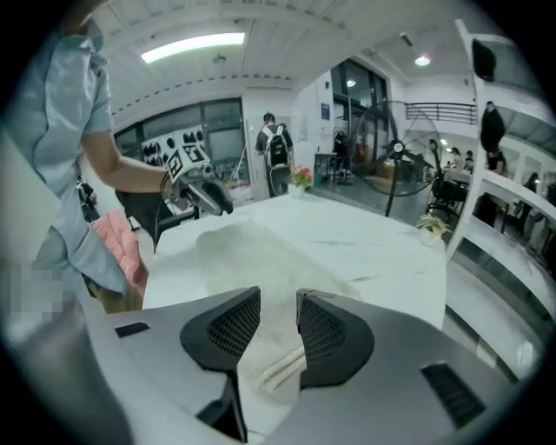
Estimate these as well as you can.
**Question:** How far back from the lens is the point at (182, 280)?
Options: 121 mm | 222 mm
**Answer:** 222 mm

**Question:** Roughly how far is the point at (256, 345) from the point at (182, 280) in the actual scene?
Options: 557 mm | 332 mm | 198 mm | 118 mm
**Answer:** 198 mm

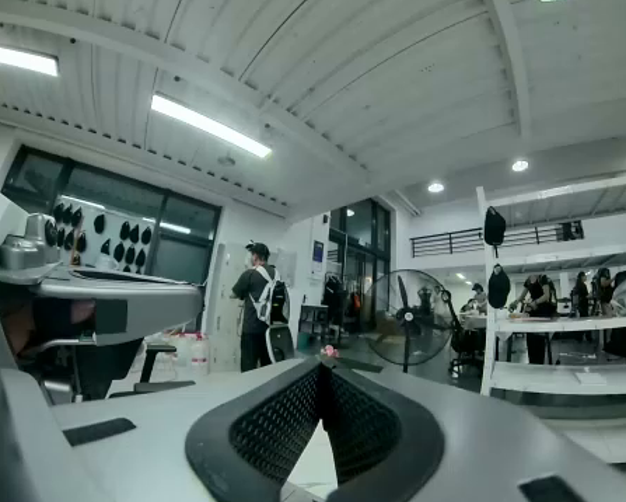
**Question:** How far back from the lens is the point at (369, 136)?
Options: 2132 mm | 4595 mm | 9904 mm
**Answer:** 2132 mm

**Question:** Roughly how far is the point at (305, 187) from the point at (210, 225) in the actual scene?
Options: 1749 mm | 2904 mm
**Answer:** 1749 mm

